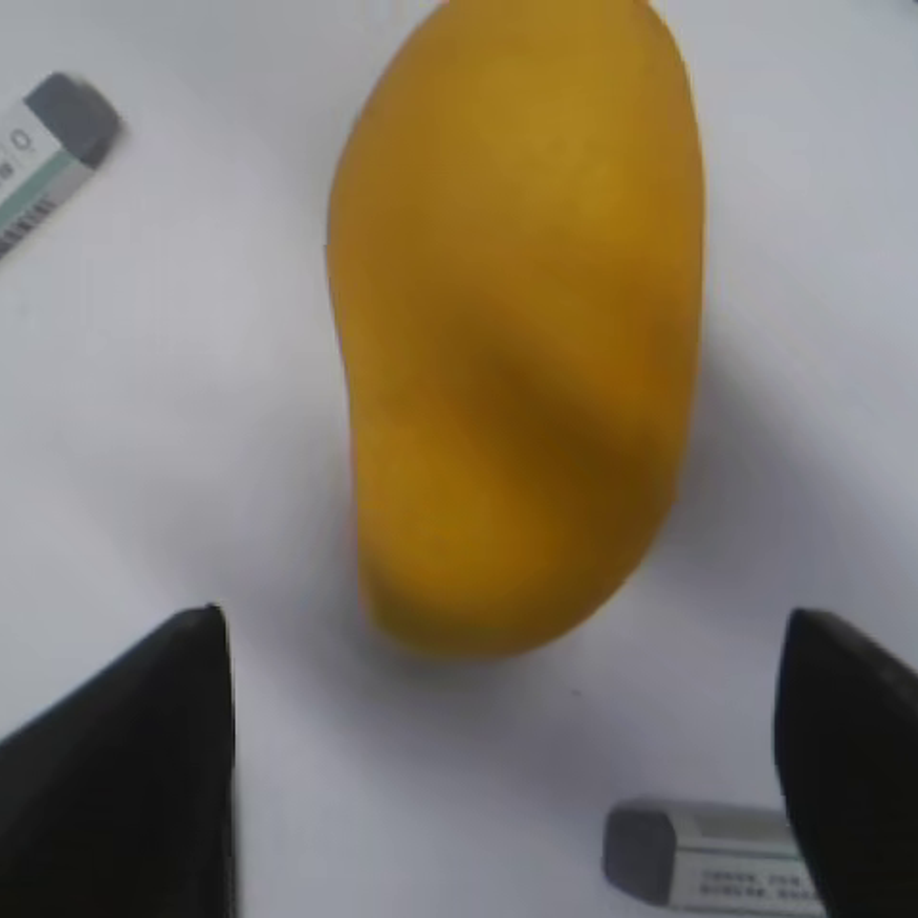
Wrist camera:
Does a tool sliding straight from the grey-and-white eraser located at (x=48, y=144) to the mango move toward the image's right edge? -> yes
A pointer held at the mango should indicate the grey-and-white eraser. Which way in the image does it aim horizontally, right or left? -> left
